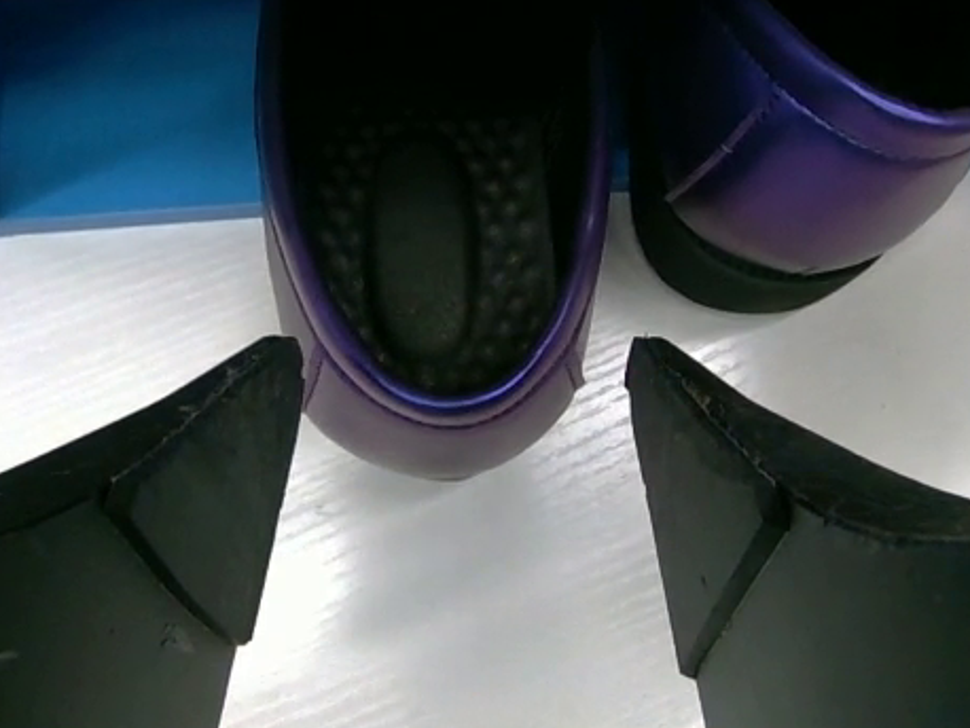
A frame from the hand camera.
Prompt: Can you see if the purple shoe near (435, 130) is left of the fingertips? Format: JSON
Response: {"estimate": true}

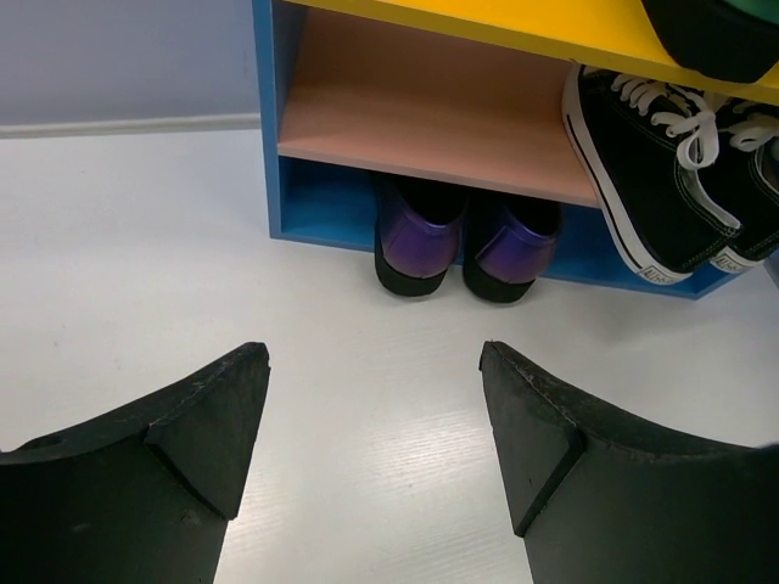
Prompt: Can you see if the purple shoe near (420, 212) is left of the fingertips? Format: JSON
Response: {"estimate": false}

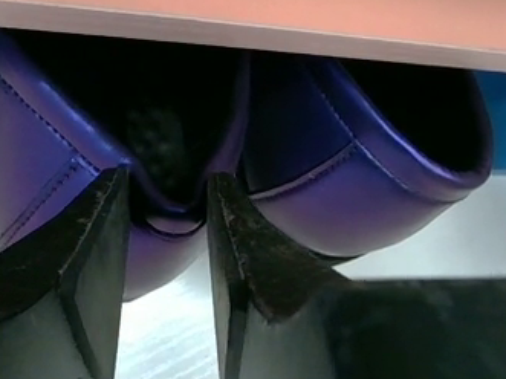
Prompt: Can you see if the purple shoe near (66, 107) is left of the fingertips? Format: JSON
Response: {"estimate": true}

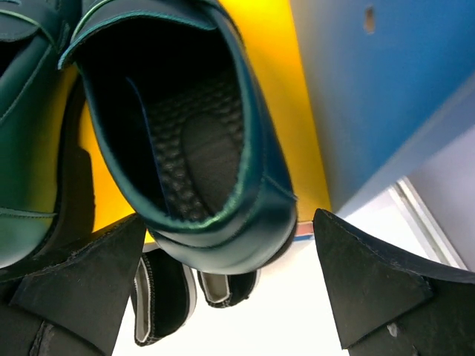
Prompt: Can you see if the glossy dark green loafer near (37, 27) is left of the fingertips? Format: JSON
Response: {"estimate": true}

